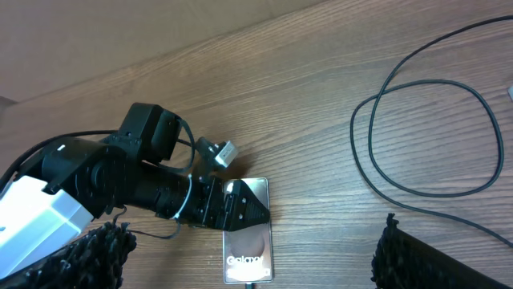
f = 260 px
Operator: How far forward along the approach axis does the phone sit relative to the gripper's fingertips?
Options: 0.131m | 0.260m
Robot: 0.260m
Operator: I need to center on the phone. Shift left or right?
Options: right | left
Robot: left
